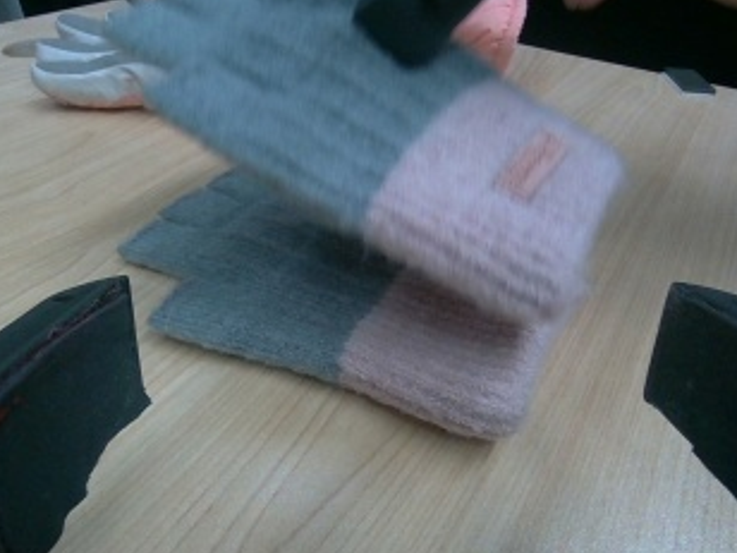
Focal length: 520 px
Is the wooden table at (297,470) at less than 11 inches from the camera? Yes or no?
Yes

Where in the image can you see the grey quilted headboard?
The camera can't see the grey quilted headboard from here.

